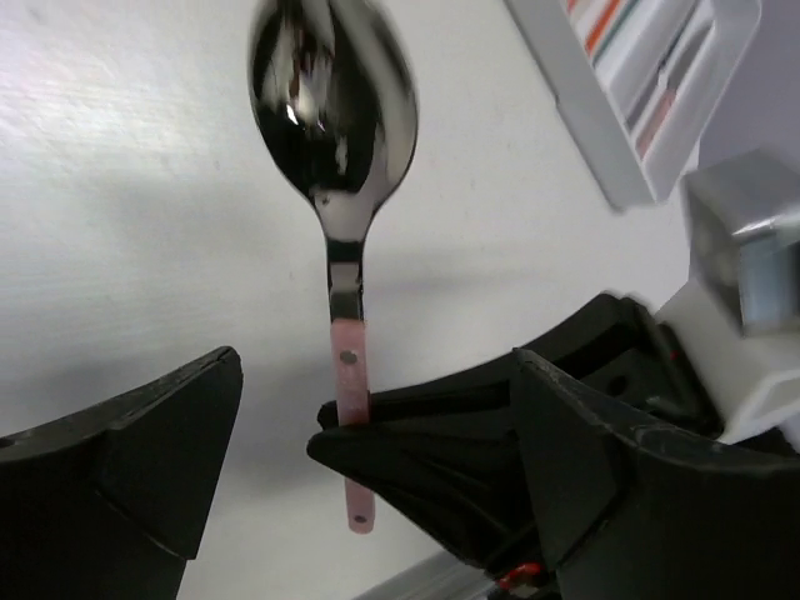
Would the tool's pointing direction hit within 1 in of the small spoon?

No

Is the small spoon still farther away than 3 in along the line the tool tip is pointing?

No

